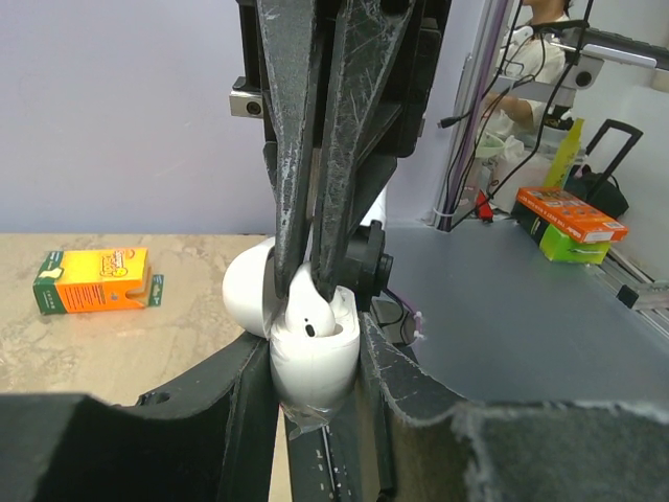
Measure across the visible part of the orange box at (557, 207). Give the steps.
Actual size ≈ 18.9 cm
Edges: (524, 188), (614, 241)
Apparent size = √((614 − 524)² + (241 − 188)²) = 104 px
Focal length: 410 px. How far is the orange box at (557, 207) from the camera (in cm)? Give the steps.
Distance = focal length × actual size ÷ apparent size = 410 × 18.9 ÷ 104 = 74.5 cm
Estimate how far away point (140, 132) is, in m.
0.624
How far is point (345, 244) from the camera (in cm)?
12.0
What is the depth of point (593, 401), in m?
0.466
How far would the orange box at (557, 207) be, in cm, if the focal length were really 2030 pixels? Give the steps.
Distance = focal length × actual size ÷ apparent size = 2030 × 18.9 ÷ 104 = 368.9 cm
